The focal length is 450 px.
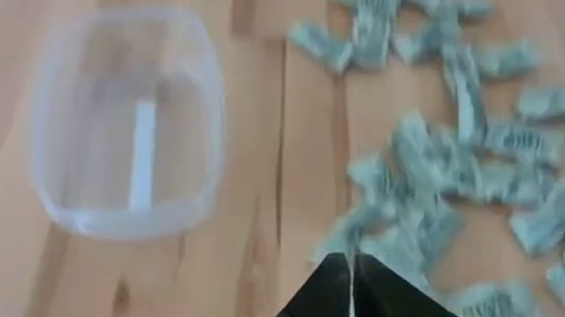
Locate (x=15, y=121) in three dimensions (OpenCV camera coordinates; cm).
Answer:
(-16.7, -2.3, 29.4)

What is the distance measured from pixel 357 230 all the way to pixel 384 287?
177mm

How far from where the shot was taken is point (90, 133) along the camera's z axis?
29.0 cm

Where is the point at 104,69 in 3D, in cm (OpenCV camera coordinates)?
(-12.0, -5.9, 31.9)

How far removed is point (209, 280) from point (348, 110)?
0.479 feet

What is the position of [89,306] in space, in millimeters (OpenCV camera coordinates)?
(-100, 77, 233)

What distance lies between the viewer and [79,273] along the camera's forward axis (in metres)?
0.242

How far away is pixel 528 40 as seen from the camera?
35.0cm

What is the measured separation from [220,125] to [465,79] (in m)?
0.168

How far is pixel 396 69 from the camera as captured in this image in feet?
1.082

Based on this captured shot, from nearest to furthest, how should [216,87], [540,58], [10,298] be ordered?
[10,298] < [216,87] < [540,58]

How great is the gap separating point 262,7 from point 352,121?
0.124 meters

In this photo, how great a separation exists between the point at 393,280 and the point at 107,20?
12.72 inches

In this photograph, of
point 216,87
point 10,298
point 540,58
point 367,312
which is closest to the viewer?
point 367,312

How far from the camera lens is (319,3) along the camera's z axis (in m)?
0.364

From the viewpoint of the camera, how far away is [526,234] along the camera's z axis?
254mm

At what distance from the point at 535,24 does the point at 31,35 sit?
1.261 feet

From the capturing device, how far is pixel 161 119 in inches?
11.74

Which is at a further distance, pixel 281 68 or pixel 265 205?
pixel 281 68

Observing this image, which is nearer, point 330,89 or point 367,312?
point 367,312

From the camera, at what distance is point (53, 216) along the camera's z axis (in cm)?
25.9

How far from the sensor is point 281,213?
0.264 m

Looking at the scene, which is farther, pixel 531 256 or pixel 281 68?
pixel 281 68
